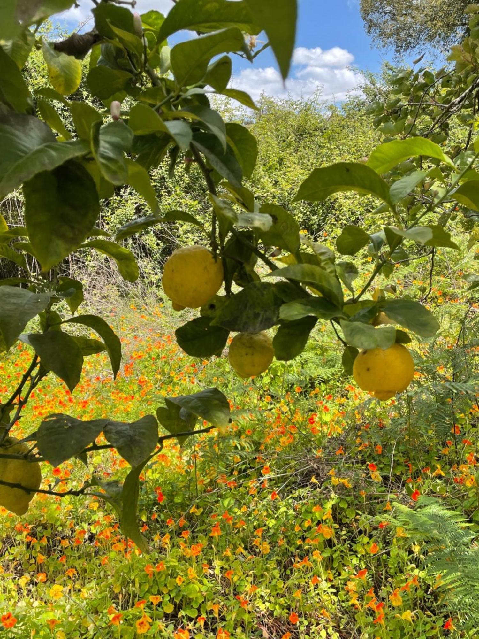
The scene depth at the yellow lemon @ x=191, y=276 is 83.7 cm.
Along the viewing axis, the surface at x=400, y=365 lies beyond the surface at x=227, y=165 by 12.0 cm.
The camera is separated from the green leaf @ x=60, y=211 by 63.5 cm.
